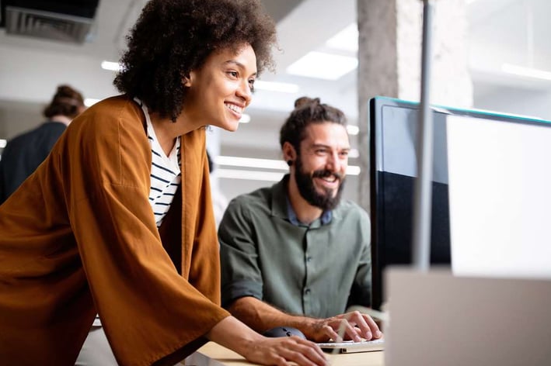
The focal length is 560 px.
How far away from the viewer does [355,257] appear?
1887 millimetres

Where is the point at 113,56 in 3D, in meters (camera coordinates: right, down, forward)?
(-2.13, -1.66, 7.39)

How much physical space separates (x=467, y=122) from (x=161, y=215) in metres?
0.87

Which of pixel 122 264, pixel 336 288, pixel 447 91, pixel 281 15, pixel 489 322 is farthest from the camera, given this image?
pixel 281 15

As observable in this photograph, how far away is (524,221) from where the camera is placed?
0.78 meters

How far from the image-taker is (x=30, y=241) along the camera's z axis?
4.21 feet

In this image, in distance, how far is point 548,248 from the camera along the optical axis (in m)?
0.79

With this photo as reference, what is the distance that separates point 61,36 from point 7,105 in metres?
3.96

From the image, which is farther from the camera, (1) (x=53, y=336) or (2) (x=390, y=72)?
(2) (x=390, y=72)

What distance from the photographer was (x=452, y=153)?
0.80 metres

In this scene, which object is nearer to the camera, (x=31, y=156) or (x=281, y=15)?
(x=31, y=156)

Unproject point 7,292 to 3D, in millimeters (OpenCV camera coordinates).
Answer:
(-600, 246, 1265)

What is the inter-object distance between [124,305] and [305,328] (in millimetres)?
414

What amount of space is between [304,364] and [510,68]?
4.47 meters

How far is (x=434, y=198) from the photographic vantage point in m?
0.88

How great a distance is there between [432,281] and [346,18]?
5.14m

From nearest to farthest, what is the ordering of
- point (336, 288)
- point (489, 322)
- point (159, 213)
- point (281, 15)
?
point (489, 322) < point (159, 213) < point (336, 288) < point (281, 15)

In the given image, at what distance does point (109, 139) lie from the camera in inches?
47.2

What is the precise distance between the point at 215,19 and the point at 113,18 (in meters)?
5.05

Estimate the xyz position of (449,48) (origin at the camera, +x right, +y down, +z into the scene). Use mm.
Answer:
(940, -728, 3022)

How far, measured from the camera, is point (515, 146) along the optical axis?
0.81 meters

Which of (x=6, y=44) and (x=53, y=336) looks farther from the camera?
(x=6, y=44)

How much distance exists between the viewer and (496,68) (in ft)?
19.1
